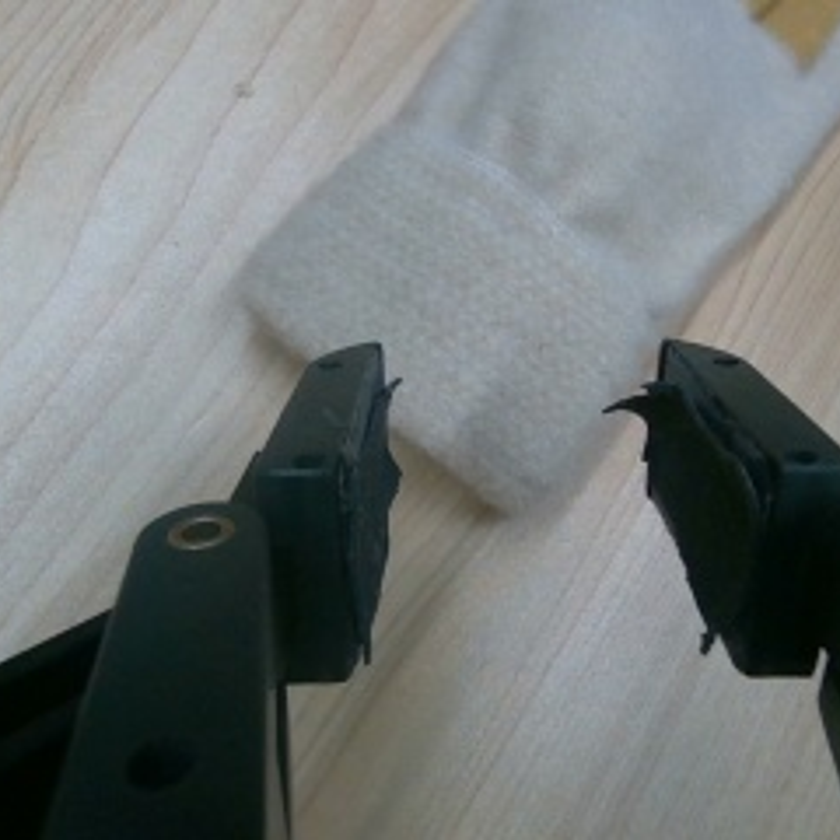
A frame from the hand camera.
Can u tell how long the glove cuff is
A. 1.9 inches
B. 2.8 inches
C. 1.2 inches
B.
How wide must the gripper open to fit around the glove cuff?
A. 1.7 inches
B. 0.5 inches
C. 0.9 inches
A.
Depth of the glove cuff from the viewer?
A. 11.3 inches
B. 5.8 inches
B.
